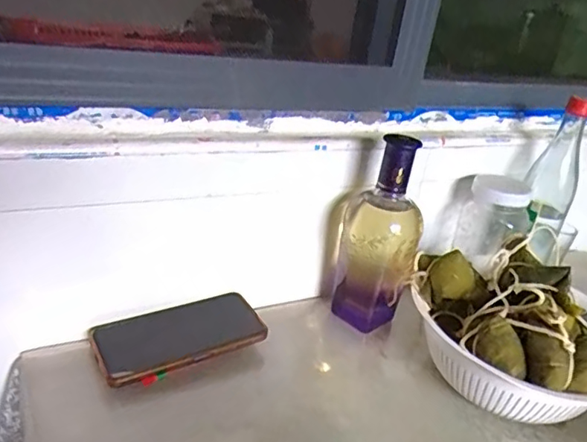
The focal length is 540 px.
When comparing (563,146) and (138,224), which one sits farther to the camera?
(563,146)

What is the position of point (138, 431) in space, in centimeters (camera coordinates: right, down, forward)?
(-12.8, 17.3, 43.9)

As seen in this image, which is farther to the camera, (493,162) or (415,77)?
(493,162)

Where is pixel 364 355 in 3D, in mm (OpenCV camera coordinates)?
(79, 148, 591)

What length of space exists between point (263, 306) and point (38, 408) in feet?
0.84

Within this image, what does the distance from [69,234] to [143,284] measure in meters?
0.09

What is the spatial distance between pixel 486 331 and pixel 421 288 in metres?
0.09

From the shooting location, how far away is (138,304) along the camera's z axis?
0.54 meters

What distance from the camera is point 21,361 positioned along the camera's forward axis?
1.634 ft

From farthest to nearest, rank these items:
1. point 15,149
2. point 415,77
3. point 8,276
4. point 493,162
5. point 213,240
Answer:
point 493,162
point 415,77
point 213,240
point 8,276
point 15,149

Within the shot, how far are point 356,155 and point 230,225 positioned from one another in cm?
16.3

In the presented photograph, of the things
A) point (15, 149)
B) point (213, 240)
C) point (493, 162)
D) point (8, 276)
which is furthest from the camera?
point (493, 162)

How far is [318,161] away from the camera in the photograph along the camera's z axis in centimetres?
57.8

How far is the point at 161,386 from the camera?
0.49 m

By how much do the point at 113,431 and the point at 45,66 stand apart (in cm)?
29.1

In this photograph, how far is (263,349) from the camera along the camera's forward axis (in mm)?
566

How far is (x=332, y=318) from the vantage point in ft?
2.07

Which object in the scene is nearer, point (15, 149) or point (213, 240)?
point (15, 149)

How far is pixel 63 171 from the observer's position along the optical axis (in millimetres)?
460

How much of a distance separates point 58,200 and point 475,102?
0.51 metres

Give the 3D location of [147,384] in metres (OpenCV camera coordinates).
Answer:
(-0.132, 0.148, 0.485)

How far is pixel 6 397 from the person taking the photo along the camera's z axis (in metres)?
0.50

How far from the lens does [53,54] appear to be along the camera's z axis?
15.53 inches
